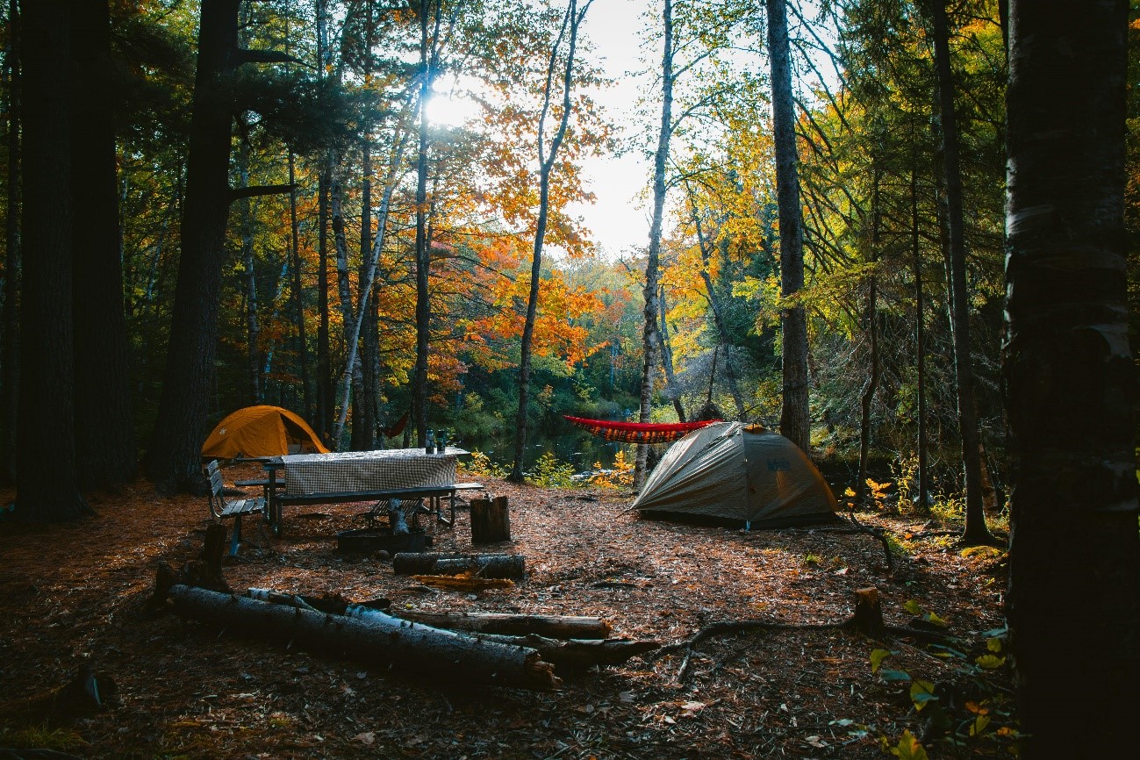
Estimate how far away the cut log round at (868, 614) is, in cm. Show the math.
Edge pixels: (863, 588), (871, 635)
Real size ≈ 24.9 cm
Size in pixels = √((871 - 863)² + (635 - 588)²) = 48 px
Focal length ≈ 620 px
Distance from the camera = focal length · real size / size in pixels = 620 · 24.9 / 48 = 321.6 cm
